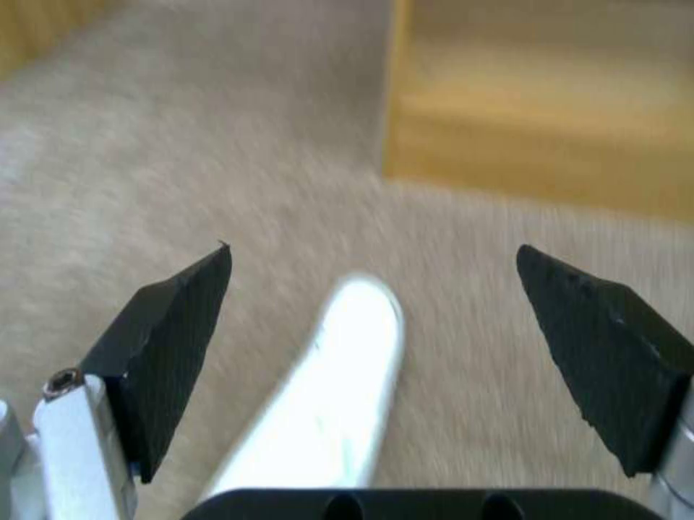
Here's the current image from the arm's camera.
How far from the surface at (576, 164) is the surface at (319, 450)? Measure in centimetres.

40.6 centimetres.

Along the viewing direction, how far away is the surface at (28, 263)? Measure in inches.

14.9 inches.

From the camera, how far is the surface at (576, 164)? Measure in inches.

17.2 inches.

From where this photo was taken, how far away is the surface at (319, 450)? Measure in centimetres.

26.0 centimetres.

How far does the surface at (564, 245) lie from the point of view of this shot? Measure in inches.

16.3 inches.

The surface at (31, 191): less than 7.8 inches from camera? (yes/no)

No.

